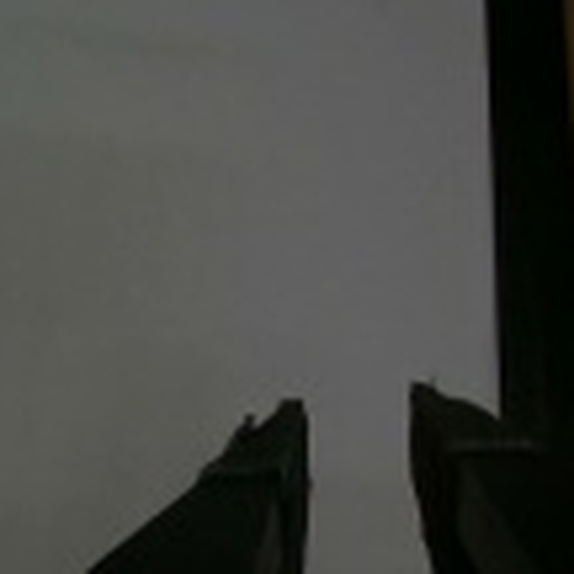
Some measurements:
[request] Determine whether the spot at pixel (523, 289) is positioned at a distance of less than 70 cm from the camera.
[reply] yes
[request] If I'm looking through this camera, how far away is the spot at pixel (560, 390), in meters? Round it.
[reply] I'd say 0.29 m.
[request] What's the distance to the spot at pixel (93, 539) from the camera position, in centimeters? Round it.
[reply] Estimated at 25 cm.
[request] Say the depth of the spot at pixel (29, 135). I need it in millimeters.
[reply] The depth is 293 mm.
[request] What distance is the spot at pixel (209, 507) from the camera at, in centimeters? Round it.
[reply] Close to 10 cm.
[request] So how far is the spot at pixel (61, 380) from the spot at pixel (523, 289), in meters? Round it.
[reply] Roughly 0.16 m in a straight line.
